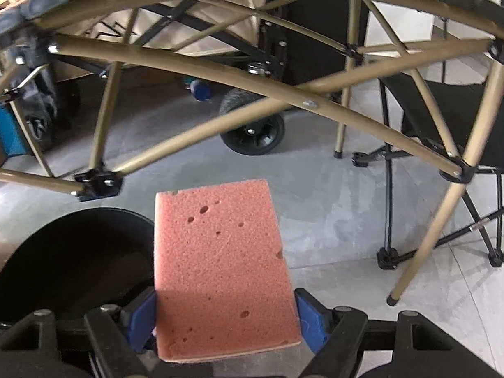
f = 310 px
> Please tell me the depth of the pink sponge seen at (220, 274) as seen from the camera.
0.140 meters
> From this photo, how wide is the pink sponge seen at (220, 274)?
0.063 meters
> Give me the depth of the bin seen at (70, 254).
0.339 meters
